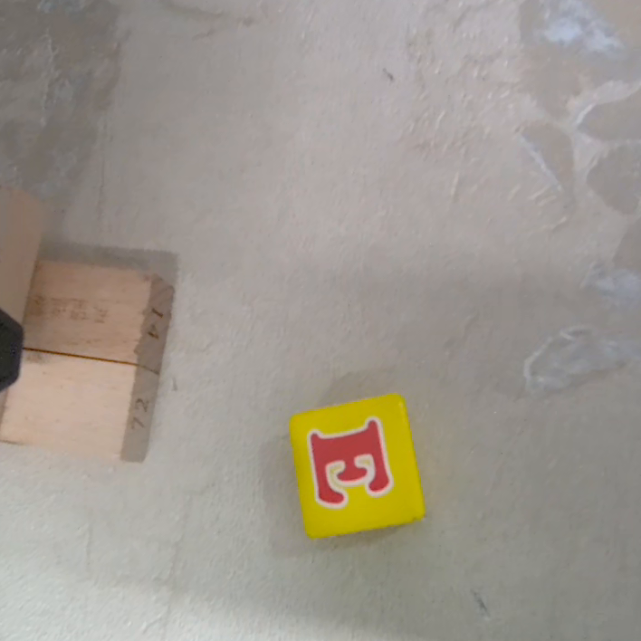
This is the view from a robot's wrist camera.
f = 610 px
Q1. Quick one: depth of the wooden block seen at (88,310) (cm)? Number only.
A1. 17.2

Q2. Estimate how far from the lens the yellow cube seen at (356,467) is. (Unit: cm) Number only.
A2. 14.6

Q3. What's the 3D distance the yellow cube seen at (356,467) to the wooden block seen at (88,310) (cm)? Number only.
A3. 8.6

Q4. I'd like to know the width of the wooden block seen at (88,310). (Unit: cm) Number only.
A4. 2.4

